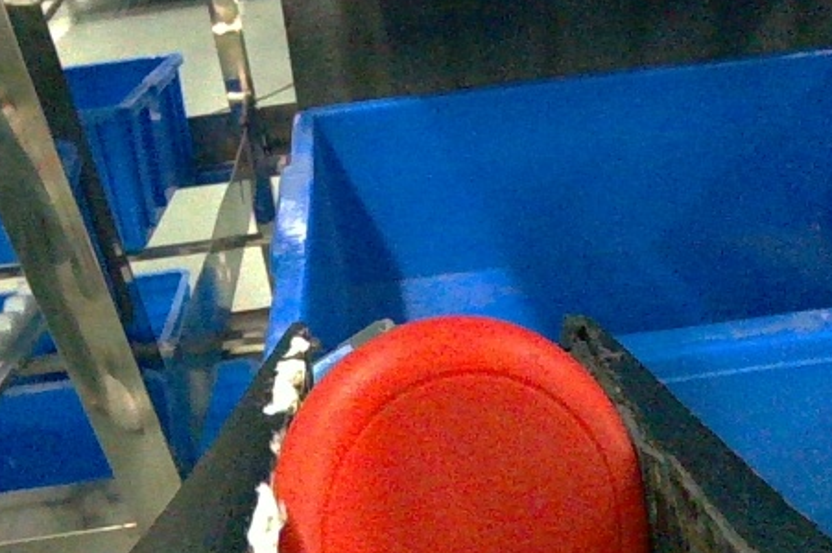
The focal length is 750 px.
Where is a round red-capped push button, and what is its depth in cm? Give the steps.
Location: (458, 465)
Endpoints: (279, 460), (635, 460)
Size in the image = 635 - 279 = 356 px
Physical size ≈ 3.5 cm
Distance = focal length * physical size / size in the image = 750 * 3.5 / 356 = 7.4 cm
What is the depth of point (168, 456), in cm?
41.3
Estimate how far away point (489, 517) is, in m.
0.07
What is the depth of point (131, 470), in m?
0.41
